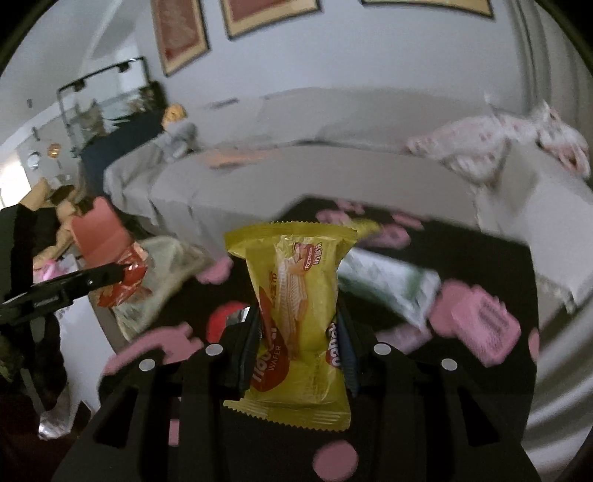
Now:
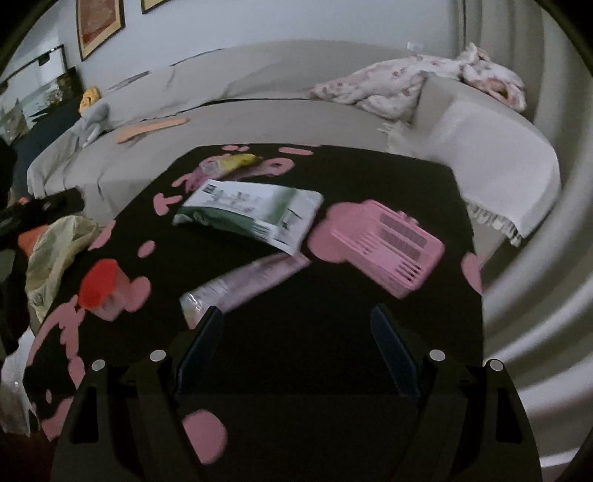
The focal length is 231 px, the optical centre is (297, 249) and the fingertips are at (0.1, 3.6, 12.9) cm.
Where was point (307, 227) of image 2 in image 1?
[430, 304]
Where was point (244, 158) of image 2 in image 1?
[370, 228]
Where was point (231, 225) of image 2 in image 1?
[370, 295]
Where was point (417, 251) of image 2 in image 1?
[502, 331]
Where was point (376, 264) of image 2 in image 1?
[475, 339]
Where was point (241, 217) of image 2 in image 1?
[382, 291]
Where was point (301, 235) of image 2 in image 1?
[426, 310]
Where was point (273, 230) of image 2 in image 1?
[409, 306]
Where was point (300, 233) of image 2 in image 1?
[425, 309]
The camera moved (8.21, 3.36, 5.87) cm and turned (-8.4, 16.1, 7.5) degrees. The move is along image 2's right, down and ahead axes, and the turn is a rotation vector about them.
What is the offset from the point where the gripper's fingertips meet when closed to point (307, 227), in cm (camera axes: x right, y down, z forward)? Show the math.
In image 1: (430, 304)
Lens distortion: too large to triangulate
Depth by eye ≈ 22.2 cm
Right of the camera = (x - centre x) * depth / focal length = (307 - 297) * 22.2 / 231 = 1.0 cm
Down from the camera = (y - centre y) * depth / focal length = (227 - 249) * 22.2 / 231 = -2.1 cm
Offset = (right, down, depth) - fingertips = (1.0, -2.1, 22.2) - (0.1, 3.6, 12.9) = (0.9, -5.7, 9.3) cm
Would the fingertips close on that exact spot? no
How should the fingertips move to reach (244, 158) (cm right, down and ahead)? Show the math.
In image 1: (370, 228)
Lens distortion: too large to triangulate
Depth by eye ≈ 30.7 cm
Right of the camera ≈ -7.6 cm
Down from the camera ≈ -13.0 cm
Offset = (right, down, depth) - fingertips = (-7.6, -13.0, 30.7) - (0.1, 3.6, 12.9) = (-7.7, -16.6, 17.8) cm
Would the fingertips close on that exact spot? no
